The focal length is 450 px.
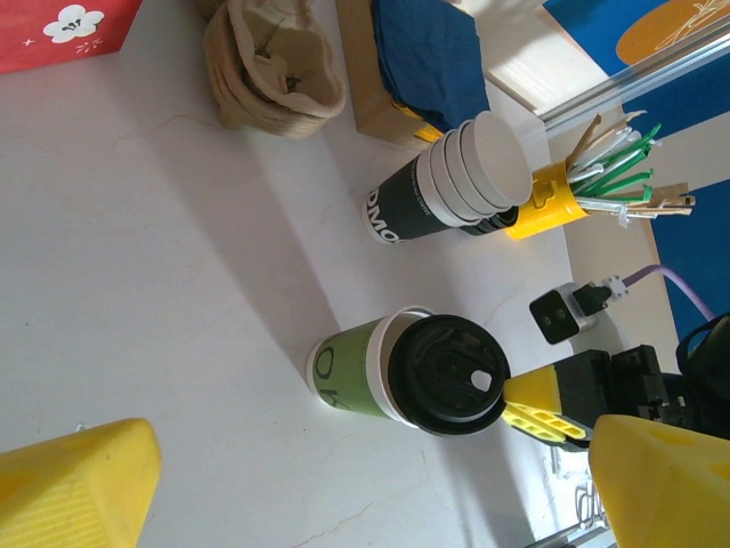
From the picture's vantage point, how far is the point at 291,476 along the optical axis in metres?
0.36

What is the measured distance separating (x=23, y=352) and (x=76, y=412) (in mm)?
48

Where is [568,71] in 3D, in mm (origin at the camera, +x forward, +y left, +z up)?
(814, -372, 370)

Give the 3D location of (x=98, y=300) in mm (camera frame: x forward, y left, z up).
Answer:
(298, 179, -18)

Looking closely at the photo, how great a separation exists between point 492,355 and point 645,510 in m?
0.25

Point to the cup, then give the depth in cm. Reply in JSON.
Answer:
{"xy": [342, 370], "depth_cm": 34.5}

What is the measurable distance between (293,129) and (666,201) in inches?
19.52

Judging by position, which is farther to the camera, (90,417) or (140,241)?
(140,241)

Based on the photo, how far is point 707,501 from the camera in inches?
2.48

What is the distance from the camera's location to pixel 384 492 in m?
0.41

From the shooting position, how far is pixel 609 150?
0.59 metres

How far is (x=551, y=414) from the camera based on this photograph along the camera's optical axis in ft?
0.98

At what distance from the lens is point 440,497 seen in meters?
0.46

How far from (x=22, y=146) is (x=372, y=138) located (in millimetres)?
341

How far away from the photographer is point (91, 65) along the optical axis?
333mm

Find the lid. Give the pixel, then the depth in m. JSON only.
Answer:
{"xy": [451, 375], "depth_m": 0.310}

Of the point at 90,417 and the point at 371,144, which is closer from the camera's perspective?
the point at 90,417

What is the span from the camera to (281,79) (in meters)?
0.40

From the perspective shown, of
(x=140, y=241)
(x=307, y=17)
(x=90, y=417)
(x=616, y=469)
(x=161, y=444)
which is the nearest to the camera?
(x=616, y=469)
